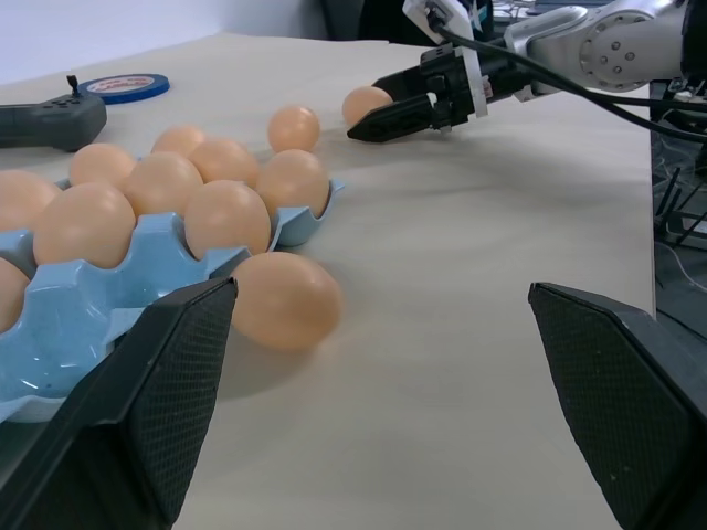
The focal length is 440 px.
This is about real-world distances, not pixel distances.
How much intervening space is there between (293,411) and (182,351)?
99 mm

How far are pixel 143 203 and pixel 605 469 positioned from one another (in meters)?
0.210

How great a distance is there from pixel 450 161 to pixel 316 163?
143 millimetres

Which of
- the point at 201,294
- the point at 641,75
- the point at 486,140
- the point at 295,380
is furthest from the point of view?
the point at 486,140

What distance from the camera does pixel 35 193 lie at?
0.212 meters

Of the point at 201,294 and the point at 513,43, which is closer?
the point at 201,294

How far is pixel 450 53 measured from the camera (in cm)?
35.0

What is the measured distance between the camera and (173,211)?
215mm

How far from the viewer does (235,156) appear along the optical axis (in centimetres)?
25.1

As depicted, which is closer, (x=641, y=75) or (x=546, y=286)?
(x=546, y=286)

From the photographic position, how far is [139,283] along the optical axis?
0.196 m

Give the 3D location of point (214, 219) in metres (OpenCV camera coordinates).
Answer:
(-0.063, -0.022, 0.200)

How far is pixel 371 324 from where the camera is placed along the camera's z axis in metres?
0.200

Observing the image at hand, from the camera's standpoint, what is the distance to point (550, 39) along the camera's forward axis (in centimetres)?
32.6

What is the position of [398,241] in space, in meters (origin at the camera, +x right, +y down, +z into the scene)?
(0.028, -0.015, 0.260)

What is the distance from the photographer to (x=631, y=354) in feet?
0.220

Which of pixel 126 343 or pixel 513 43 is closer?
pixel 126 343

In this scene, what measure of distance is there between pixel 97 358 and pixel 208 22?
2.857 feet

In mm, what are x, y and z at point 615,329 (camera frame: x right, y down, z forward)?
(44, 10, 71)

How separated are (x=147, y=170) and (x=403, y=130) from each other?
0.221 meters

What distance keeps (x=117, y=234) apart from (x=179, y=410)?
0.153m

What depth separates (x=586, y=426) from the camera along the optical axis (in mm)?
79

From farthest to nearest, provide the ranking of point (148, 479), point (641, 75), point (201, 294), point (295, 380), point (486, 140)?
point (486, 140) → point (641, 75) → point (295, 380) → point (201, 294) → point (148, 479)
